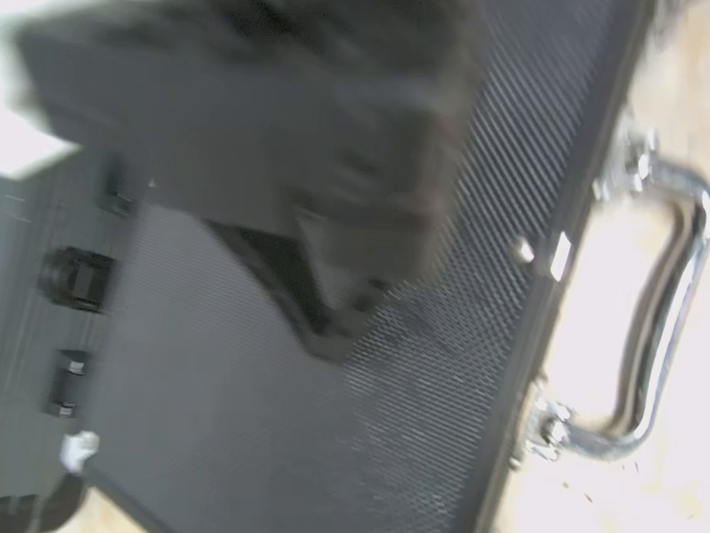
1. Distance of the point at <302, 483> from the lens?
I'd estimate 144 mm.
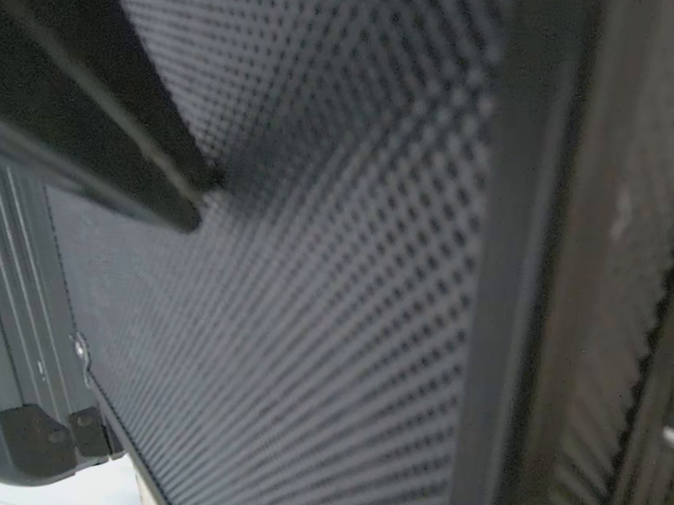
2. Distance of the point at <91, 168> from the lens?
I'd estimate 71 mm.
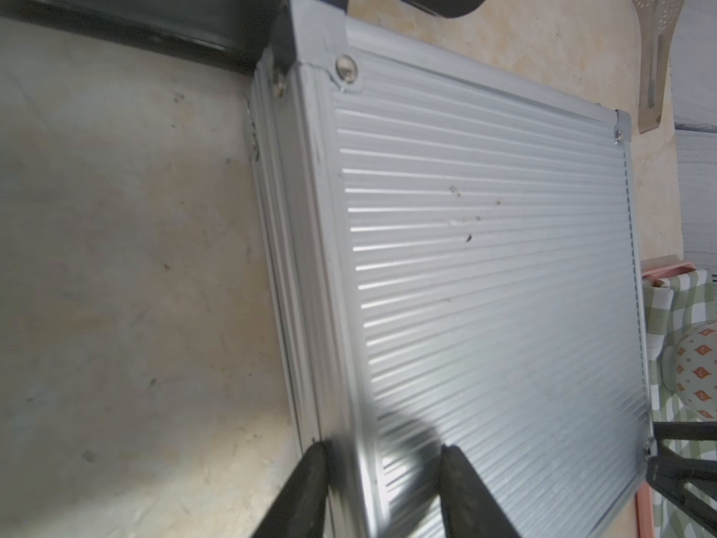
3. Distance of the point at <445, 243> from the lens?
I'd estimate 94 mm.
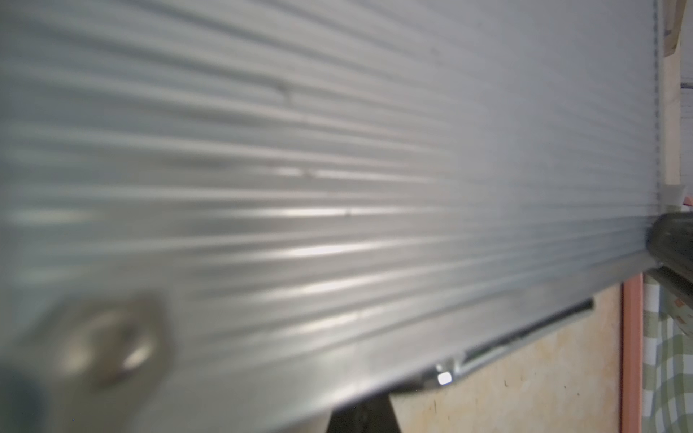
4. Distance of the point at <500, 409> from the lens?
I'd estimate 150 mm.
